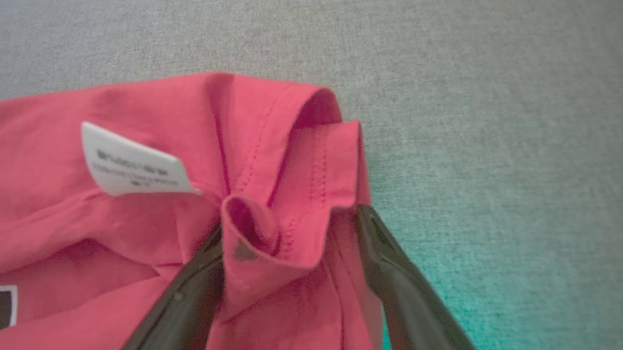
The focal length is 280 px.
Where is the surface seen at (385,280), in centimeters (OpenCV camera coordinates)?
(2.0, 2.9, 7.6)

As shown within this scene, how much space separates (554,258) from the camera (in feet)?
0.306

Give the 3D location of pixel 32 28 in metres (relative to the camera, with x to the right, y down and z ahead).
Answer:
(-0.196, -0.104, 0.178)

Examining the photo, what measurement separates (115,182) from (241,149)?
1.66 inches

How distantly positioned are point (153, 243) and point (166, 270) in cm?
1.0

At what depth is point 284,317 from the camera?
3.26 inches

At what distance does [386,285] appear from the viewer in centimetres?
7.5

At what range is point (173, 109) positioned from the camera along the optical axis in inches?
4.08

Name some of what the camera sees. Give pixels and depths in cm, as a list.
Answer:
- label [133,165]: 6.5 cm

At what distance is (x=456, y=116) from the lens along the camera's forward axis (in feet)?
0.388

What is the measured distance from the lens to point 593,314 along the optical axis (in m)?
0.086

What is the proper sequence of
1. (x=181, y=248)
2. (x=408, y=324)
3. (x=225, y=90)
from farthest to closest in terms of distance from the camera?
(x=225, y=90)
(x=181, y=248)
(x=408, y=324)

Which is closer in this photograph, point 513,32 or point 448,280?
point 448,280

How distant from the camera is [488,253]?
95 mm

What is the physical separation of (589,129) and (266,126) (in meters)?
0.129

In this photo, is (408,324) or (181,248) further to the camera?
(181,248)

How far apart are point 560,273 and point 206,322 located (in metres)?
0.114

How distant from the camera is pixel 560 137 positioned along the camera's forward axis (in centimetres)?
11.2
